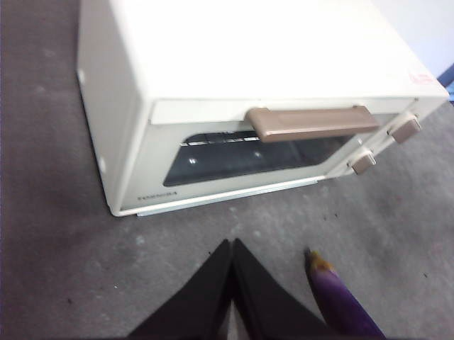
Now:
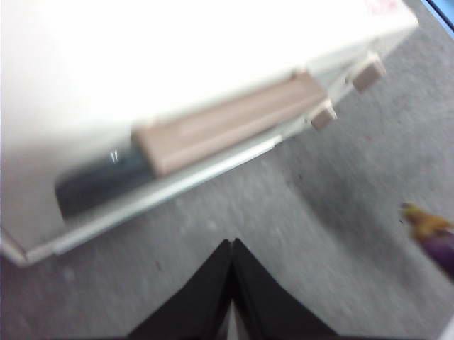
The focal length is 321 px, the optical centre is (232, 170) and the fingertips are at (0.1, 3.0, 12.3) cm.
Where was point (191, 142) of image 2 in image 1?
[285, 125]
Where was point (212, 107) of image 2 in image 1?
[299, 110]
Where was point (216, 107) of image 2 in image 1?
[301, 111]
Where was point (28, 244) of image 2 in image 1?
[128, 200]
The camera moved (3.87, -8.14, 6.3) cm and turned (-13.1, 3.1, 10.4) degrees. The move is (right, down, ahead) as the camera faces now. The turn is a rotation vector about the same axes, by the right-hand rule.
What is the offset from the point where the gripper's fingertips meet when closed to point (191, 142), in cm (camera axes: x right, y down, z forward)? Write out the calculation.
Match in image 1: (285, 125)
Lens distortion: small
Without the rotation = (285, 125) rotated by (13.1, -3.1, -10.4) degrees = (254, 39)
Parallax in y = 39 - 142 = -103 px
Pixels from centre = 39 - 170 = -131 px
Depth = (focal length · move down - pixels from centre · move ahead) / parallax = (321 · (-8.14) - (-131) · 6.3) / (-103) = (-2612.94 - (-825.3)) / (-103) = -1787.64 / (-103) = 17.4 cm
Right of the camera = (x - centre x) · depth / focal length = (191 - 232) · 17.4 / 321 = -2.2 cm
Down from the camera = (y - centre y) · depth / focal length = (142 - 170) · 17.4 / 321 = -1.5 cm
Offset = (right, down, depth) - fingertips = (-2.2, -1.5, 17.4) - (0.1, 3.0, 12.3) = (-2.3, -4.5, 5.1) cm
If I closed now, would that point be between the fingertips? no
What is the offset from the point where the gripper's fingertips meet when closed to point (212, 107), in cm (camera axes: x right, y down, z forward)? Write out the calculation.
Match in image 1: (299, 110)
Lens distortion: small
Without the rotation = (299, 110) rotated by (13.1, -3.1, -10.4) degrees = (266, 20)
Parallax in y = 20 - 107 = -87 px
Pixels from centre = 20 - 170 = -150 px
Depth = (focal length · move down - pixels from centre · move ahead) / parallax = (321 · (-8.14) - (-150) · 6.3) / (-87) = (-2612.94 - (-945)) / (-87) = -1667.94 / (-87) = 19.2 cm
Right of the camera = (x - centre x) · depth / focal length = (212 - 232) · 19.2 / 321 = -1.2 cm
Down from the camera = (y - centre y) · depth / focal length = (107 - 170) · 19.2 / 321 = -3.8 cm
Offset = (right, down, depth) - fingertips = (-1.2, -3.8, 19.2) - (0.1, 3.0, 12.3) = (-1.3, -6.8, 6.9) cm
If I closed now, would that point be between the fingertips? no
